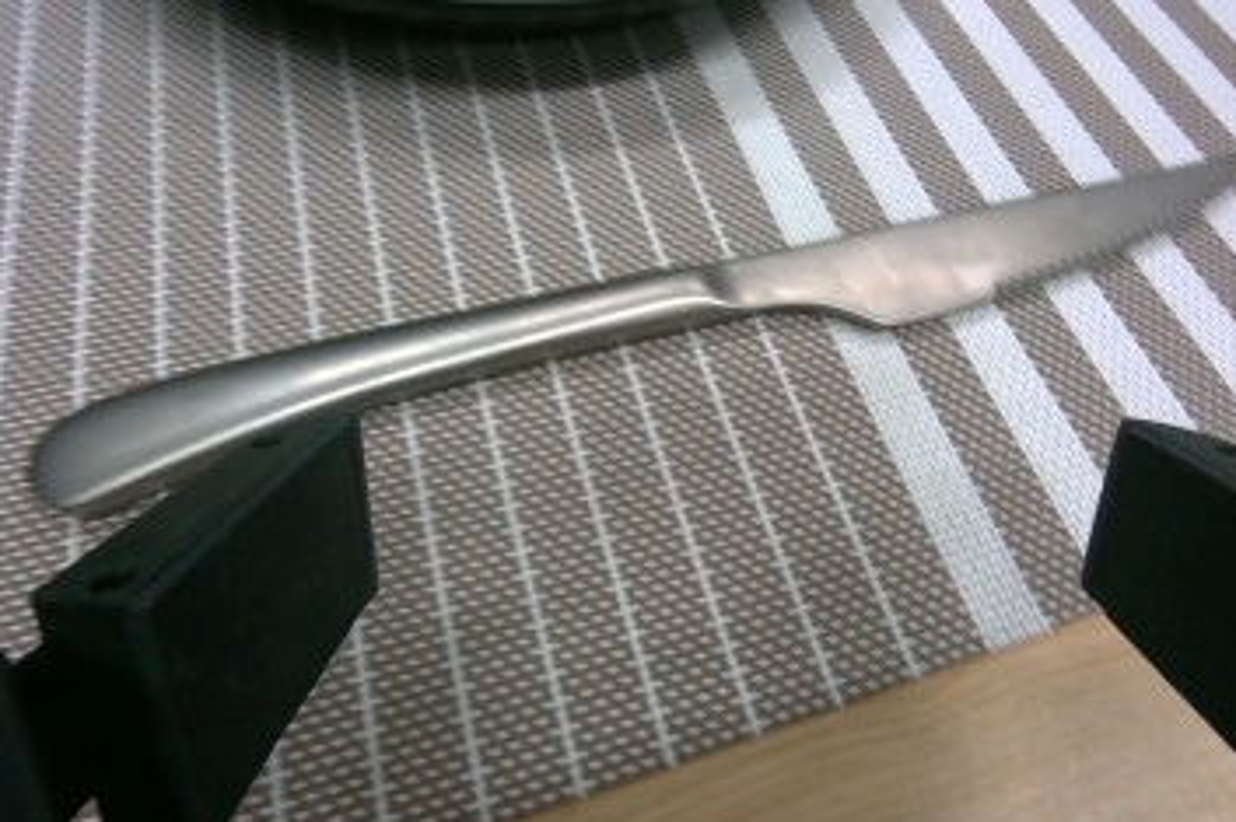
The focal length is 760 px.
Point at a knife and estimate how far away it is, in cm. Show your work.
Position in the image: (887, 278)
Opposite edges: (32, 467), (1216, 191)
Apparent size = sqrt((1216 - 32)^2 + (467 - 191)^2) = 1216 px
Physical size ≈ 22.3 cm
Distance = focal length * physical size / apparent size = 760 * 22.3 / 1216 = 13.9 cm
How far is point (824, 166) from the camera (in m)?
0.16
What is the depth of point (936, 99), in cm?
17.2
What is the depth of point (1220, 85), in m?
0.18
